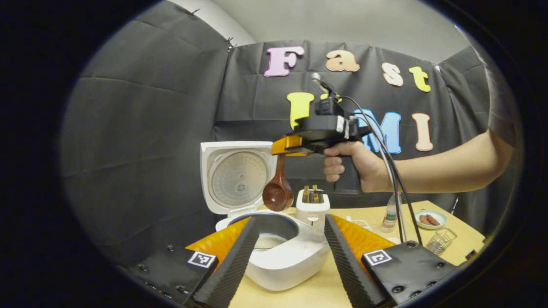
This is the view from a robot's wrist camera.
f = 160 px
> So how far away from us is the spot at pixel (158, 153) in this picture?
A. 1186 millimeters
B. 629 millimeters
B
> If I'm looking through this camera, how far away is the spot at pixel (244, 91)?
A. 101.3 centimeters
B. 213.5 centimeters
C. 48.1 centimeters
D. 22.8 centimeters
A
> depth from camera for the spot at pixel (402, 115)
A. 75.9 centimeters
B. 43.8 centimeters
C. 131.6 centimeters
A
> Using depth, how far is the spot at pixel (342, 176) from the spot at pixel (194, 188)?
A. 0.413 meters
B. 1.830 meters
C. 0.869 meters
C
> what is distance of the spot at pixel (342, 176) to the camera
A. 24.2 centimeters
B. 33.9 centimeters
A
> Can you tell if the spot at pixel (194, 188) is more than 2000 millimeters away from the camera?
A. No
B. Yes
A
